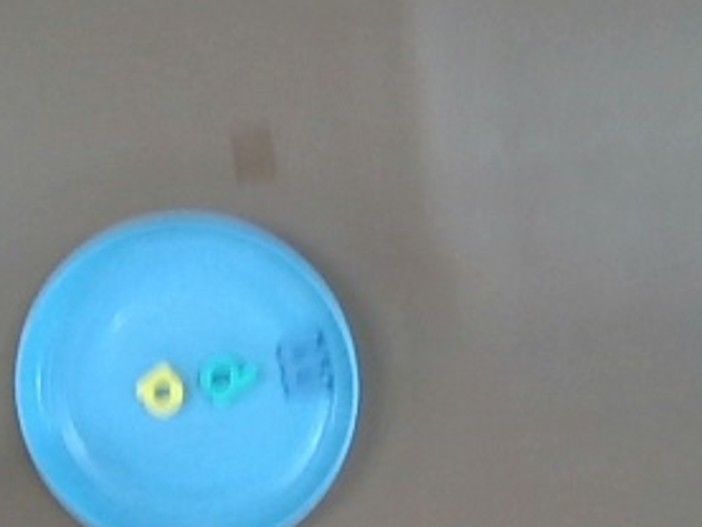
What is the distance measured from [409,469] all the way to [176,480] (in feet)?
0.461

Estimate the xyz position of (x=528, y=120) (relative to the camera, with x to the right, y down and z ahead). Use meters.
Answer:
(0.101, -0.080, 0.588)

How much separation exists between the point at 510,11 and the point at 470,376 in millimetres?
210

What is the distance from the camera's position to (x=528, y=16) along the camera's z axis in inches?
23.14

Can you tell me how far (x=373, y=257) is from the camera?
1.919 ft

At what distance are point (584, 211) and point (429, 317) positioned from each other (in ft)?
0.355

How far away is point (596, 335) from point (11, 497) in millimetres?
366

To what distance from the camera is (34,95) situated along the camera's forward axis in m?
0.581

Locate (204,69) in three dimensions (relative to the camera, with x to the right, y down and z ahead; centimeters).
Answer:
(-8.5, -11.0, 58.4)

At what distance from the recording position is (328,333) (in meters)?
0.570

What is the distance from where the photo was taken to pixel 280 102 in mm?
584

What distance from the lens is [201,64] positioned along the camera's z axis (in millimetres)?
584

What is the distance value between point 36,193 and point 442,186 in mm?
238

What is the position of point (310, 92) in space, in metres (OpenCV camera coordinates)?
(-0.024, -0.097, 0.585)

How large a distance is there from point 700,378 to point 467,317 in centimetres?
14.4

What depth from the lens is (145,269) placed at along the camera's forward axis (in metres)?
0.572

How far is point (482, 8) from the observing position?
0.587 meters

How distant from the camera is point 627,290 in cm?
58.8
